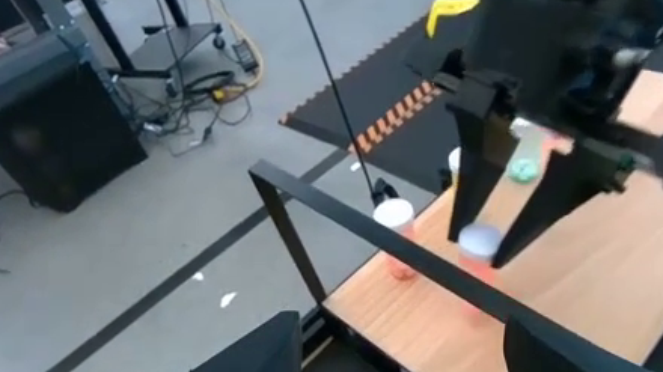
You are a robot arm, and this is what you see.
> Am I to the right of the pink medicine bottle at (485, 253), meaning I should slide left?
no
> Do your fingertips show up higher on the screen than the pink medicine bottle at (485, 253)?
no
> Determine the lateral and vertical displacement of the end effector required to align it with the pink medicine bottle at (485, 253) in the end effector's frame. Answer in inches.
right: 2.2 in; down: 1.6 in
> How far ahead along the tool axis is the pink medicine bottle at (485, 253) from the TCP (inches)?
roughly 6.3 in
